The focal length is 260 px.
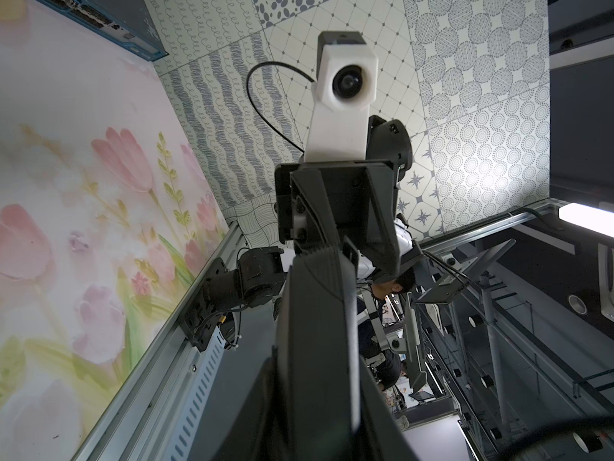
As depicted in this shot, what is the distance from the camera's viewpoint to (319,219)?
0.527ft

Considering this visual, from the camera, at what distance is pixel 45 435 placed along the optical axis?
0.704 ft

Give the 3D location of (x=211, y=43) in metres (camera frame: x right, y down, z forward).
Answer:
(-0.239, -0.438, 0.641)

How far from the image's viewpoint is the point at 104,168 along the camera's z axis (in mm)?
358

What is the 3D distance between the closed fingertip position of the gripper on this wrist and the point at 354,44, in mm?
167

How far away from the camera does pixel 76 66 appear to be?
36.7 cm

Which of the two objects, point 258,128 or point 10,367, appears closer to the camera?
point 10,367

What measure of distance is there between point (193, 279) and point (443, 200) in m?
0.730

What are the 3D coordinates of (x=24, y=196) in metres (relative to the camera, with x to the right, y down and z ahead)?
(-0.269, -0.031, 0.252)

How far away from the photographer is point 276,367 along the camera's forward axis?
3.33 inches

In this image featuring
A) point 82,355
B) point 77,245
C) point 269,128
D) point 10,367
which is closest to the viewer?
point 10,367

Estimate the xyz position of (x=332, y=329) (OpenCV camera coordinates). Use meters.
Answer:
(0.007, 0.026, 0.073)

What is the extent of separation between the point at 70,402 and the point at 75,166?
238 millimetres

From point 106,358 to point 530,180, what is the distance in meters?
1.051

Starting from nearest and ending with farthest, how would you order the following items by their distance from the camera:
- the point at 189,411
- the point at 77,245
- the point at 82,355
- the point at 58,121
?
the point at 82,355 → the point at 77,245 → the point at 58,121 → the point at 189,411

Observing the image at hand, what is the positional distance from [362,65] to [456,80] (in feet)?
2.315

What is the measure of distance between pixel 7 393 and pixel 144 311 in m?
0.148

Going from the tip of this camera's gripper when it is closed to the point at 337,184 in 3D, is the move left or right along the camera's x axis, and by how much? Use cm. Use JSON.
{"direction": "right", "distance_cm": 2.1}

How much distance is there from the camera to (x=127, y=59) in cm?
49.4

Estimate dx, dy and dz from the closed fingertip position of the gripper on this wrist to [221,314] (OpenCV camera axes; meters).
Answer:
(-0.174, 0.109, 0.431)

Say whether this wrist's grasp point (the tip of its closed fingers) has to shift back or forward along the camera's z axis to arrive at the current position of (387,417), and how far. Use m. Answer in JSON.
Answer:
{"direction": "back", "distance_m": 0.029}

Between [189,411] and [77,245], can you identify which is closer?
[77,245]

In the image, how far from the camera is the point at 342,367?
2.73 inches

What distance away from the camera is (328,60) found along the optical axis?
0.151 m

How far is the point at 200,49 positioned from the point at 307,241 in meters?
0.676

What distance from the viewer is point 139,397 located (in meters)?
0.302
